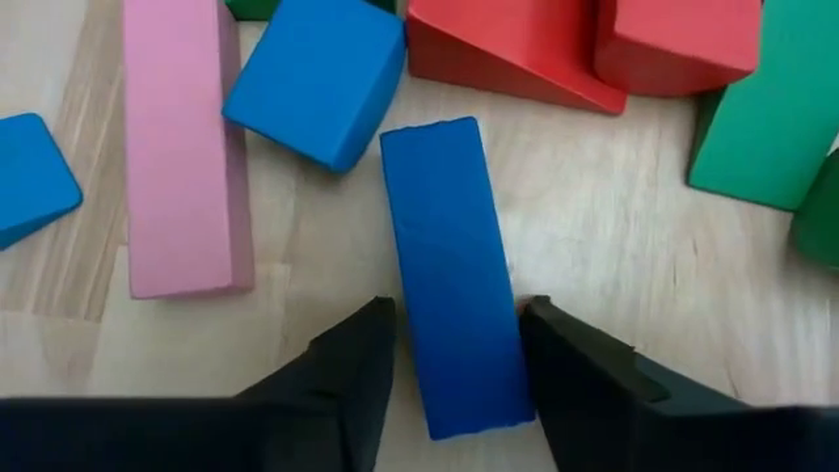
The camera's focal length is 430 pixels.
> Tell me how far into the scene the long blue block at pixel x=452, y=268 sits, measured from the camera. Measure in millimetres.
Approximately 96 mm.
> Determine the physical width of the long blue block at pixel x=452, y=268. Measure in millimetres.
It measures about 24 mm.
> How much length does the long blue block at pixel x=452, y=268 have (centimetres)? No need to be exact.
It's 7 cm long.
